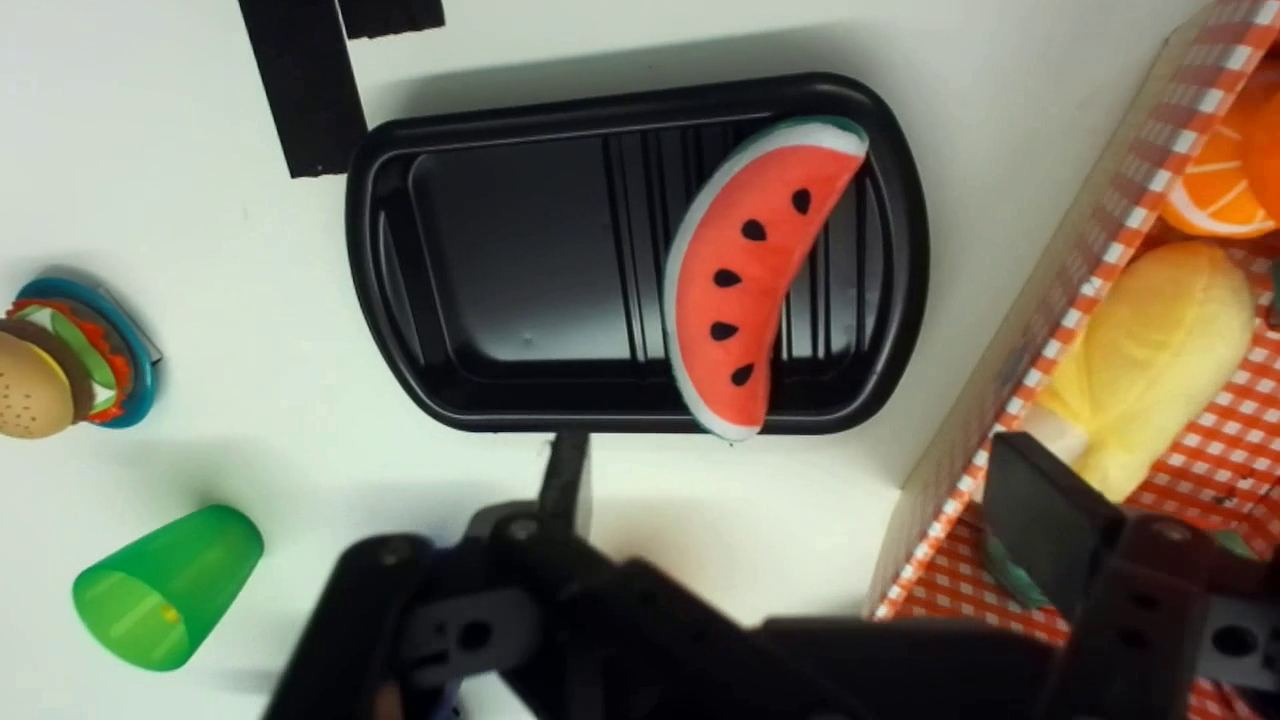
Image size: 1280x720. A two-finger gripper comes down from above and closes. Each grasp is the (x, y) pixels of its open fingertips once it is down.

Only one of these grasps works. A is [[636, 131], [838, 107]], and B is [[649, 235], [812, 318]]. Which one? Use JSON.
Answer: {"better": "B", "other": "too_narrow"}

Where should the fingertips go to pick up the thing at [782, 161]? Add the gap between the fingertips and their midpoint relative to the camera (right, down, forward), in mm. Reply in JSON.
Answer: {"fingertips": [[599, 64], [612, 155]], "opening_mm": 37, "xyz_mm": [-16, -106, 311]}

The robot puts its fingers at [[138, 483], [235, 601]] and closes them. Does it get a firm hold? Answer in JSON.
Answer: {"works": false, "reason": "finger_hits_object"}

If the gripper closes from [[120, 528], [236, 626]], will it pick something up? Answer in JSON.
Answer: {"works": true}

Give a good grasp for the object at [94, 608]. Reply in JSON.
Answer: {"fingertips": [[112, 536], [226, 635]]}

